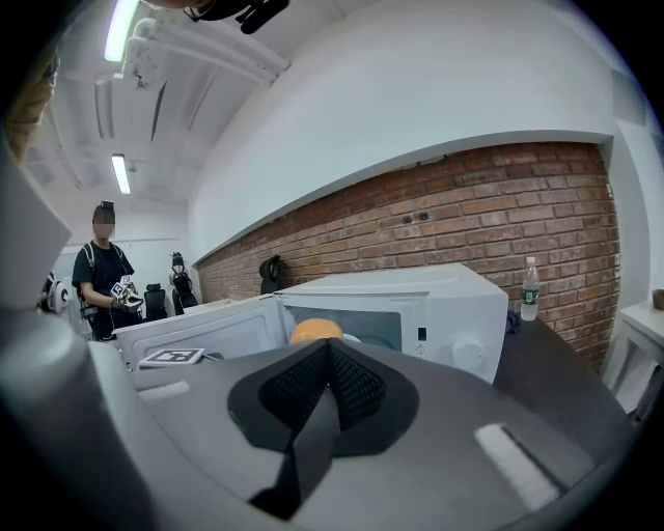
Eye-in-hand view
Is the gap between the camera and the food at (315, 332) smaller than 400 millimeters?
Yep.
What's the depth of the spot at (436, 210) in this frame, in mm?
Approximately 545 millimeters.
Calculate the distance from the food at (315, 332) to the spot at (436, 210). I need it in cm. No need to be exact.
Approximately 63 centimeters.
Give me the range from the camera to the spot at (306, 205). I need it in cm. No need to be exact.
Approximately 93 centimeters.
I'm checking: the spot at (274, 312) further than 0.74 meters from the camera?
Nope.
